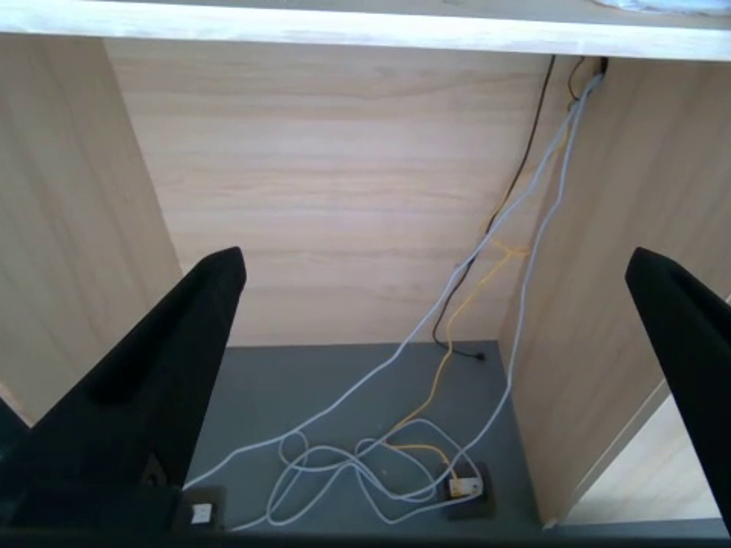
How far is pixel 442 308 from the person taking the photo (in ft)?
4.00

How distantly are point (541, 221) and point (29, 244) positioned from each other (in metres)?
0.85

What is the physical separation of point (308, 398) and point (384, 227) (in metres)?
0.46

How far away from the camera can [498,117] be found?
0.88 m

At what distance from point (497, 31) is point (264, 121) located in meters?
0.64

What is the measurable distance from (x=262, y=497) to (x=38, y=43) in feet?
2.87

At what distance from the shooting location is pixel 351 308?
121.9 cm

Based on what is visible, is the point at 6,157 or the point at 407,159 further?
the point at 407,159

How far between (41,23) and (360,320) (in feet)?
3.26

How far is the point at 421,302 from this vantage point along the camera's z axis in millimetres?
1208

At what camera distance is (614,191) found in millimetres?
755

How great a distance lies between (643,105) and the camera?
27.01 inches

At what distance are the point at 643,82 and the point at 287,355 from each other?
95.8cm

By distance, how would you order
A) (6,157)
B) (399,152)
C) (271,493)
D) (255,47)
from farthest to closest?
(271,493)
(399,152)
(255,47)
(6,157)

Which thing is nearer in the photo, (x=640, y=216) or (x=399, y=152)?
(x=640, y=216)

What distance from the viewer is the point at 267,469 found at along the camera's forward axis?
111.8cm

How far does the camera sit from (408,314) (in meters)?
1.24

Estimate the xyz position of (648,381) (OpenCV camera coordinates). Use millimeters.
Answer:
(383, 146, 664)

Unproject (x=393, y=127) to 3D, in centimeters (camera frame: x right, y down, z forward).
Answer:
(5.2, -25.1, 89.6)

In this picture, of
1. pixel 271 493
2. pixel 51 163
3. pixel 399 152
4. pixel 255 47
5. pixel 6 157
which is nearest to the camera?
pixel 6 157

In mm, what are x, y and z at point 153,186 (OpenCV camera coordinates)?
(-381, -156, 971)

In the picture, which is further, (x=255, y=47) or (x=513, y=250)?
(x=513, y=250)

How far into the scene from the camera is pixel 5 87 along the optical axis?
0.61 meters
